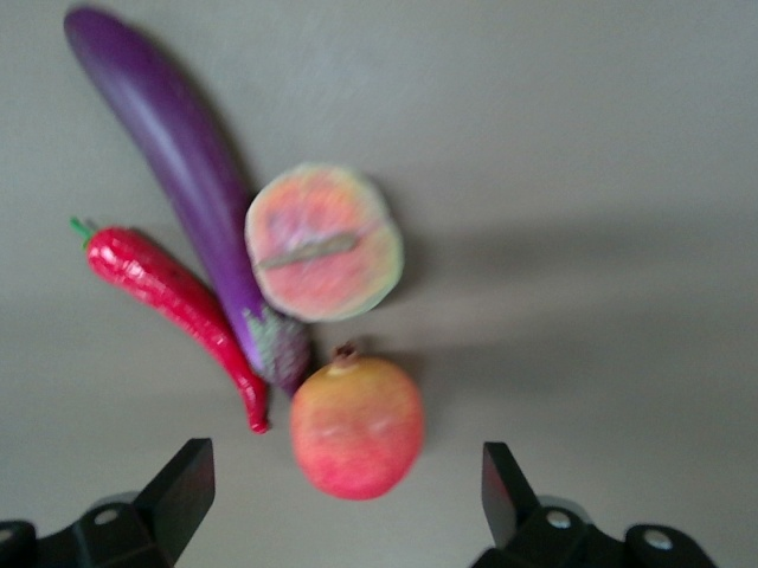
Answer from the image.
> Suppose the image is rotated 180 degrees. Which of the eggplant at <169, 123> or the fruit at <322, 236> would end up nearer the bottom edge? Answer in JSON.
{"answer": "the eggplant"}
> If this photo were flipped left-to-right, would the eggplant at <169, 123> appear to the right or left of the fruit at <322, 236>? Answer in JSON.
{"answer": "right"}
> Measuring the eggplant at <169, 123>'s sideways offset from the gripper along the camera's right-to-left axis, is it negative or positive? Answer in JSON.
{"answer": "positive"}
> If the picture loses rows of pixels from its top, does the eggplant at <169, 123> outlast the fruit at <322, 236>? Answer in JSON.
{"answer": "no"}
